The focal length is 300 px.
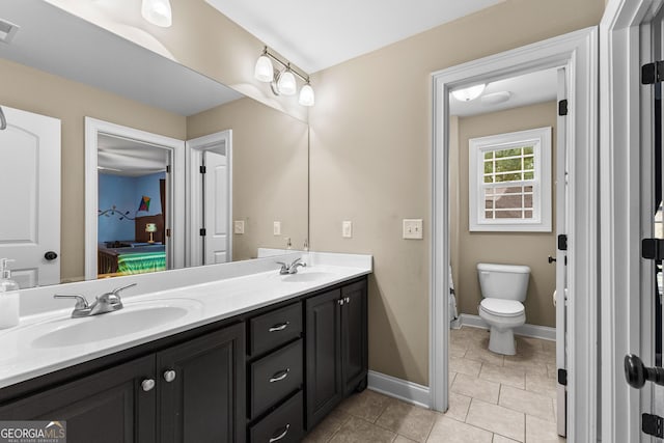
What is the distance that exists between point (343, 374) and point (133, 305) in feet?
4.06

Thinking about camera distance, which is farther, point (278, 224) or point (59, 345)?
point (278, 224)

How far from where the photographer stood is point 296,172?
238 centimetres

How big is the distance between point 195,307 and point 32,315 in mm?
553

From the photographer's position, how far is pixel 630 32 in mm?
1159

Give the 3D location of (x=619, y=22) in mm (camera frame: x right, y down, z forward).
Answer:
(1124, -778, 1168)

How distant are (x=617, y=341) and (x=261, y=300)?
4.79 ft

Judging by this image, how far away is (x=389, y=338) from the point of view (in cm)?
206

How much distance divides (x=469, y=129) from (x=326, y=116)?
190 cm

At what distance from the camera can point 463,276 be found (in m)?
3.38

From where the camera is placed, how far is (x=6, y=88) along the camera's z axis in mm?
1056

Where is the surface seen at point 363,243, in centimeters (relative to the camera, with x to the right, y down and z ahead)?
(23, 16, 217)

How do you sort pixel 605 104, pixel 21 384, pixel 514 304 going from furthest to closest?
1. pixel 514 304
2. pixel 605 104
3. pixel 21 384

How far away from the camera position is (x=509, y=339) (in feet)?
8.63

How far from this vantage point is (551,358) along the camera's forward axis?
8.44 feet

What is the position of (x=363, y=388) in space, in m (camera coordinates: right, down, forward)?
(0.22, 1.17, 2.10)

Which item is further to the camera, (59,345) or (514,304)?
(514,304)

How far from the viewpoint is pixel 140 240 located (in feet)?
4.66

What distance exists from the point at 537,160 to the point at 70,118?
365 cm

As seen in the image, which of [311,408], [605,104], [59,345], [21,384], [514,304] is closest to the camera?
[21,384]

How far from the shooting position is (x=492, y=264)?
3.21 metres

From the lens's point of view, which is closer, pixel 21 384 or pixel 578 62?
pixel 21 384

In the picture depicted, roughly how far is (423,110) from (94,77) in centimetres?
173
